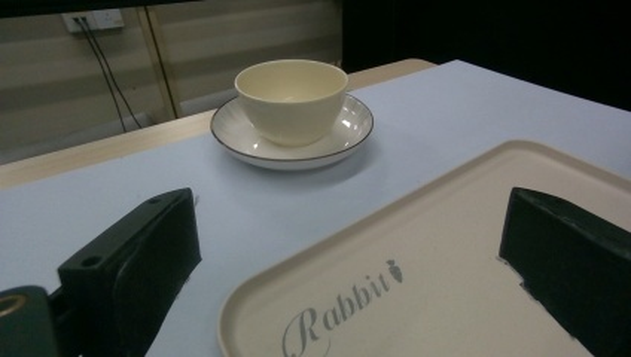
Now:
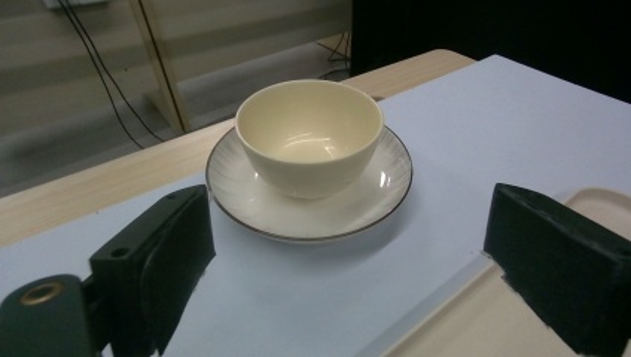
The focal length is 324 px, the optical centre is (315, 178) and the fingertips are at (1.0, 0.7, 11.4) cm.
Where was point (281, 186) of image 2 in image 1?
[269, 129]
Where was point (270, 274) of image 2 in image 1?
[259, 192]
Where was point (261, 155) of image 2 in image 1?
[253, 99]
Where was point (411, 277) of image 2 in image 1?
[370, 195]
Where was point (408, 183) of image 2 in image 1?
[369, 129]
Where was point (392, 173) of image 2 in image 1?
[356, 122]
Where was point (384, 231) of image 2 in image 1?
[352, 168]
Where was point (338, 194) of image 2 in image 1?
[315, 143]
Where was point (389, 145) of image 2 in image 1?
[354, 106]
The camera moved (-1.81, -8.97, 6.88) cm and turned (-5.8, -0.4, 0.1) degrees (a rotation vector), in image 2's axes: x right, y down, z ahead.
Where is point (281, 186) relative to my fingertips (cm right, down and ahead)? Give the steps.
Match in image 1: (269, 129)
Lens distortion: small
With the camera's turn undone = (269, 129) rotated by (5.8, 0.4, -0.1) degrees = (270, 95)
Shift in y = 95 - 186 = -91 px
Pixels from centre = 95 - 178 = -83 px
Depth = (focal length * move down - pixels from centre * move ahead) / shift = (324 * (-8.97) - (-83) * 6.88) / (-91) = (-2906.28 - (-571.04)) / (-91) = -2335.24 / (-91) = 25.7 cm
Right of the camera = (x - centre x) * depth / focal length = (281 - 315) * 25.7 / 324 = -2.7 cm
Down from the camera = (y - centre y) * depth / focal length = (186 - 178) * 25.7 / 324 = 0.6 cm
Offset = (right, down, depth) - fingertips = (-2.7, 0.6, 25.7) - (1.0, 0.7, 11.4) = (-3.7, -0.1, 14.3) cm
Between the fingers? no
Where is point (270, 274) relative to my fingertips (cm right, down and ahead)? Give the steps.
Match in image 1: (259, 192)
Lens distortion: small
With the camera's turn undone = (259, 192) rotated by (5.8, 0.4, -0.1) degrees = (261, 159)
Shift in y = 159 - 274 = -115 px
Pixels from centre = 159 - 178 = -19 px
Depth = (focal length * move down - pixels from centre * move ahead) / shift = (324 * (-8.97) - (-19) * 6.88) / (-115) = (-2906.28 - (-130.72)) / (-115) = -2775.56 / (-115) = 24.1 cm
Right of the camera = (x - centre x) * depth / focal length = (270 - 315) * 24.1 / 324 = -3.3 cm
Down from the camera = (y - centre y) * depth / focal length = (274 - 178) * 24.1 / 324 = 7.1 cm
Offset = (right, down, depth) - fingertips = (-3.3, 7.1, 24.1) - (1.0, 0.7, 11.4) = (-4.3, 6.4, 12.7) cm
Between the fingers? no
